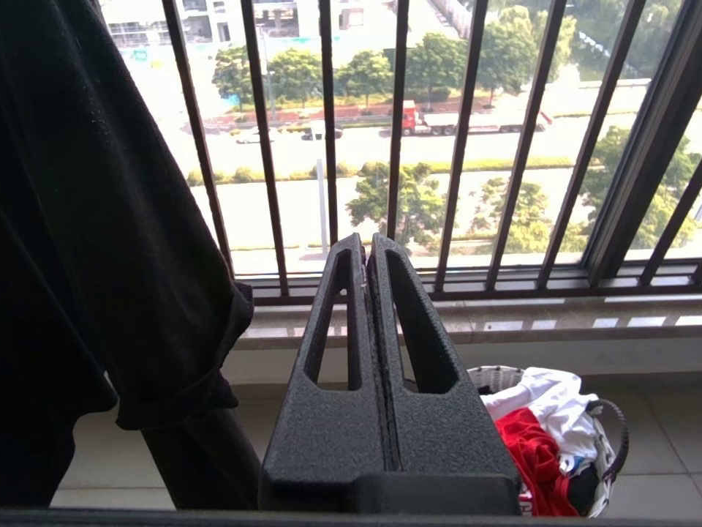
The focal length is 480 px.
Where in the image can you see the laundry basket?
(616, 440)

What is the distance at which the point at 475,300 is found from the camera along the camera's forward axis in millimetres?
1188

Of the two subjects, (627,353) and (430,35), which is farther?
(627,353)

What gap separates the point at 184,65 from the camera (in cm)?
80.6

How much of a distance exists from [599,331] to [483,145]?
0.55 m

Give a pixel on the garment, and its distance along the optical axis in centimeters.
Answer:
[534, 460], 78.7 centimeters

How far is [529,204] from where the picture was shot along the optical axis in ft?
3.54

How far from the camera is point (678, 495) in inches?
44.62

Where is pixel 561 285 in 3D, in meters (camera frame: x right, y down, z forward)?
(0.507, 0.052, 1.186)

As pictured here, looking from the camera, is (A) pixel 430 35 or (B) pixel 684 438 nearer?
(A) pixel 430 35

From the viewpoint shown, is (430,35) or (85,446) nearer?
(430,35)

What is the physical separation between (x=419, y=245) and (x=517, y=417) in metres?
0.44

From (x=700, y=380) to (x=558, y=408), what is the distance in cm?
68.4

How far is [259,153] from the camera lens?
942 millimetres

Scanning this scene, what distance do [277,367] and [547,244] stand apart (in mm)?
728

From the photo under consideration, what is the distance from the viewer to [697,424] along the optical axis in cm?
125.2

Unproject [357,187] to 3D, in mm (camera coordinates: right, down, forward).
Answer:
(10, -162, 1011)

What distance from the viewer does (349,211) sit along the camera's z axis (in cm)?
105.5

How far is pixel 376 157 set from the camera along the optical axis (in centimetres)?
96.6
